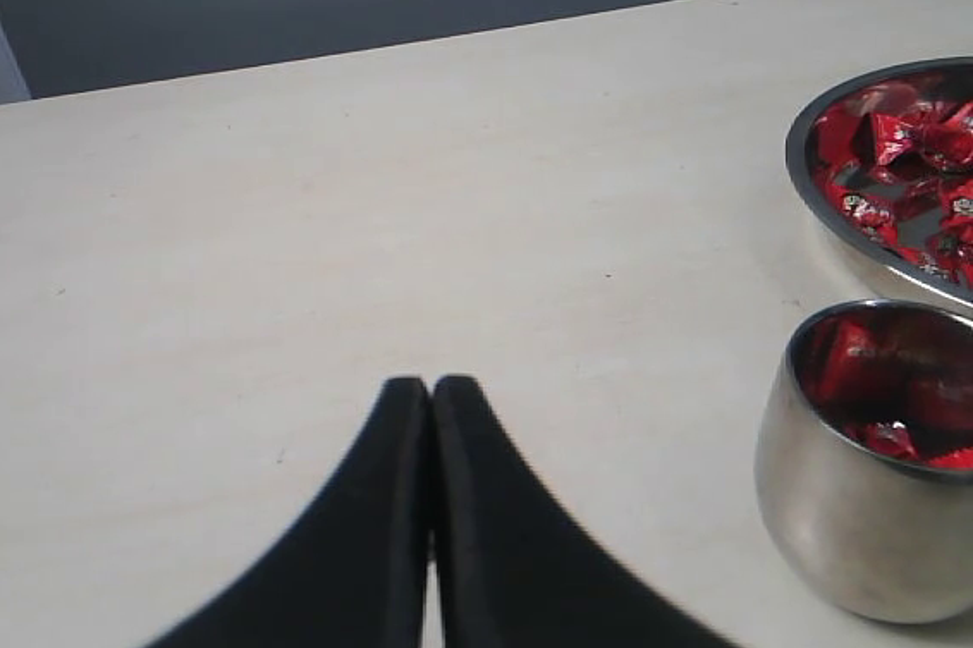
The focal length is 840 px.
The fingertips would draw even with the small steel cup @ (875,528) after a forward move of 0.10 m.
Aiming the tool tip at the small steel cup @ (875,528) without moving forward requires 0.13 m right and 0.10 m down.
